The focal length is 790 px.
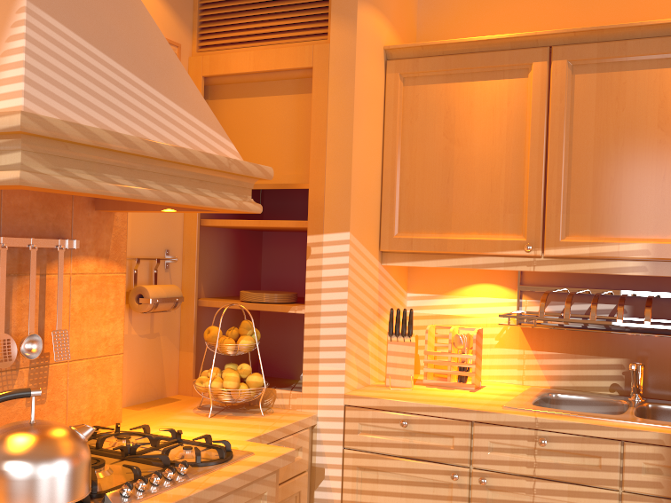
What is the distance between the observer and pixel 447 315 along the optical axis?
3.17 metres

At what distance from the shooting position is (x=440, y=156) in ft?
9.40

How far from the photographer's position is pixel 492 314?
310cm

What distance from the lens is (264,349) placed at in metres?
3.53

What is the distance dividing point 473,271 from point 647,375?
0.74 meters

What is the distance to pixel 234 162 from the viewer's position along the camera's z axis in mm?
2032

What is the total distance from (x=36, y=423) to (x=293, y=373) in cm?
192

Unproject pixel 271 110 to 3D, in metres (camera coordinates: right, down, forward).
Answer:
(-0.24, -0.52, 2.93)

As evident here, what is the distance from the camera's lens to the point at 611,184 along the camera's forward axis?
2616 millimetres

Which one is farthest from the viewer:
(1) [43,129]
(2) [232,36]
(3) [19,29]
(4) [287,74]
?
(2) [232,36]

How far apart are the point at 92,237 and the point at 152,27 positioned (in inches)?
25.9

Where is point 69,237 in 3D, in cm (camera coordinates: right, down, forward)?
(-77, -4, 226)

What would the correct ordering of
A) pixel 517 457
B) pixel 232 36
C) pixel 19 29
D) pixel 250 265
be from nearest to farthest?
pixel 19 29, pixel 517 457, pixel 232 36, pixel 250 265

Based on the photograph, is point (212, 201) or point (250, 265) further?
point (250, 265)

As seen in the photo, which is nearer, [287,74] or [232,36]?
[287,74]

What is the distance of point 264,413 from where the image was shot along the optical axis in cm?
271

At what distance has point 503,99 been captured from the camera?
277 centimetres

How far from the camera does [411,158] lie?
291 cm

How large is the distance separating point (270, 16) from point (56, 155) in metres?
1.57

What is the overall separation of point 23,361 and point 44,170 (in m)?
0.82

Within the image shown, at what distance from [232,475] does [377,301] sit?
115cm

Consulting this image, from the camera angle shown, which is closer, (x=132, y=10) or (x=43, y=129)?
(x=43, y=129)

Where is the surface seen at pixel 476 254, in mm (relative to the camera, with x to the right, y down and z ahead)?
(502, 10, 2827)
